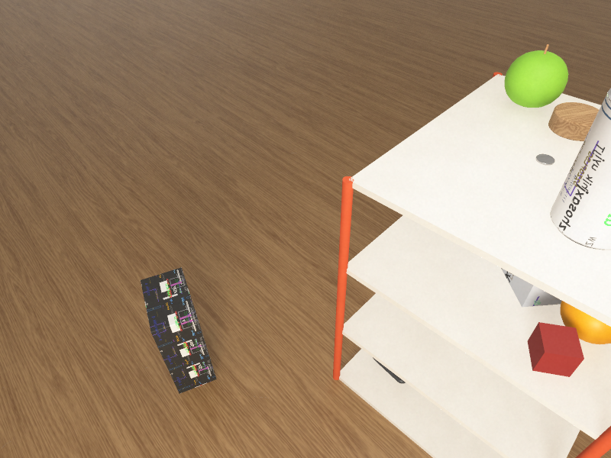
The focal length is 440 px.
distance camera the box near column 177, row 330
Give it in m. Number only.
0.604
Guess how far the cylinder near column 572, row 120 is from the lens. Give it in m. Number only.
0.479
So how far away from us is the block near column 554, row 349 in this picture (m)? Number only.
0.410
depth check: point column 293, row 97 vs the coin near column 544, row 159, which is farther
point column 293, row 97
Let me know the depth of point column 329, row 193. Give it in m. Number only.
1.067
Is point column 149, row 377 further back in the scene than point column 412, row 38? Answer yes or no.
no
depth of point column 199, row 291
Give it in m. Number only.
0.856
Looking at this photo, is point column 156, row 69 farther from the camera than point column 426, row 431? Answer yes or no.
yes
